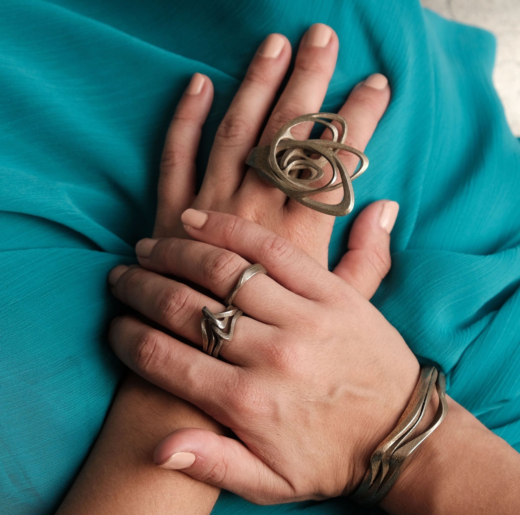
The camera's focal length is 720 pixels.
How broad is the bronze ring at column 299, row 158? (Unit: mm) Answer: About 43 mm.
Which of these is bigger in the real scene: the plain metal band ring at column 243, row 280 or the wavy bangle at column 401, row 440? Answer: The wavy bangle.
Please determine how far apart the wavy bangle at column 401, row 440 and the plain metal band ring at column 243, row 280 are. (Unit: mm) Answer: About 89 mm.
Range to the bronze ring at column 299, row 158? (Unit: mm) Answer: About 302 mm.
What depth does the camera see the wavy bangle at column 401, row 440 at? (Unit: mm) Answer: About 285 mm.
